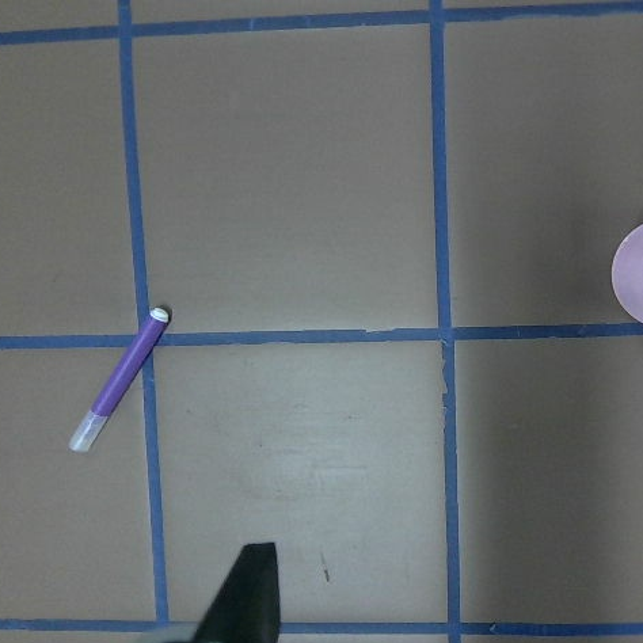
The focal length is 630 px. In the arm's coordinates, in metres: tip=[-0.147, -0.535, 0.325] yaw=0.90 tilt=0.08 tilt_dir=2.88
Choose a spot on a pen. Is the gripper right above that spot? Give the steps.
Pen: at (152, 328)
Where the gripper would land: (451, 385)
Error right in the picture ~ -0.230 m
Error up in the picture ~ 0.050 m
Picture right, in the arm's axes = (cos(yaw), sin(yaw)) = (cos(0.90), sin(0.90)) = (0.622, 0.783)
Picture up, in the arm's axes = (-sin(yaw), cos(yaw)) = (-0.783, 0.622)
Move = error right * picture right + error up * picture up = -0.230 * (0.622, 0.783) + 0.050 * (-0.783, 0.622) = (-0.182, -0.149) m
New position = tip + move = (-0.147, -0.535) + (-0.182, -0.149) = (-0.329, -0.684) m
Length of the move = sqrt((-0.182)**2 + (-0.149)**2) = 0.235 m
Lined up (within 0.02 m)? 0.235 >= 0.02, so no
